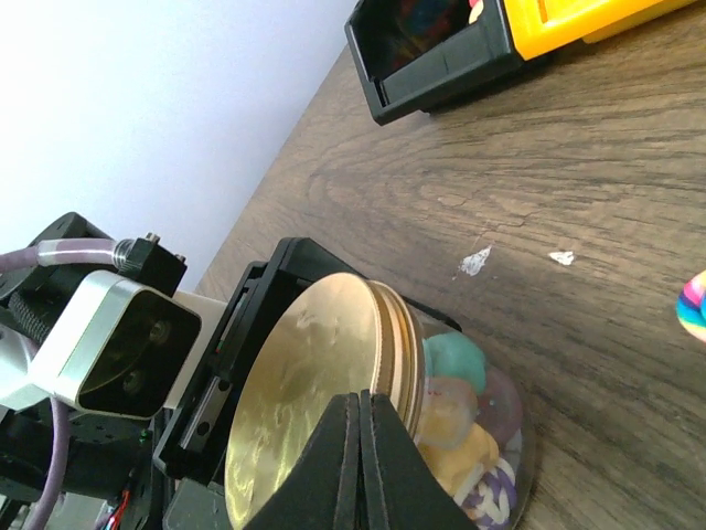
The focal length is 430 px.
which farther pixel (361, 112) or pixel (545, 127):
pixel (361, 112)
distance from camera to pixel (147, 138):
0.622 metres
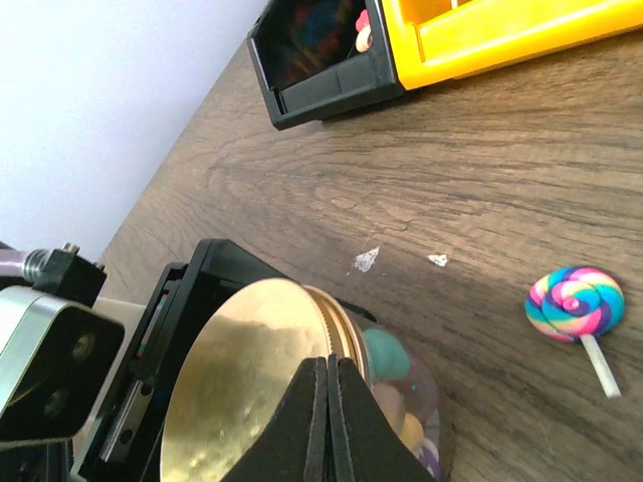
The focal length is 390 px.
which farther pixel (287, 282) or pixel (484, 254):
pixel (484, 254)
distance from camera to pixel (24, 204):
0.562 metres
